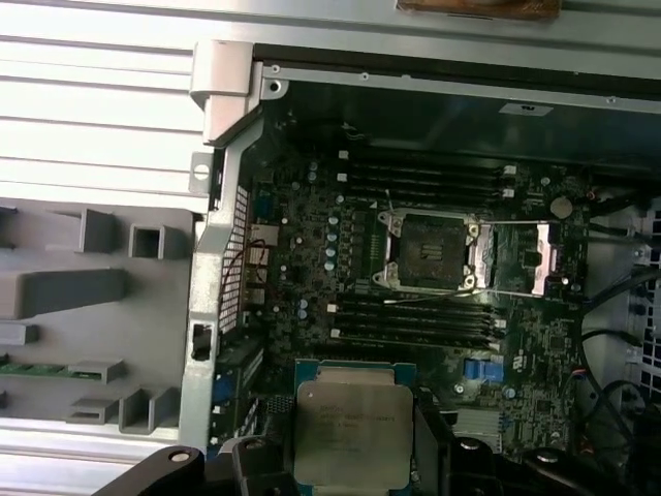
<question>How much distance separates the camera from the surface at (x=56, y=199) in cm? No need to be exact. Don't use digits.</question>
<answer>forty centimetres</answer>
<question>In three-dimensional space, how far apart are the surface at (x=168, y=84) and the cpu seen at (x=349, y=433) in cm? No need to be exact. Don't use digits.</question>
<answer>thirty-eight centimetres</answer>
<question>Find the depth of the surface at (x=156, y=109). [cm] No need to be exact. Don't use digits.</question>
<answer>forty centimetres</answer>
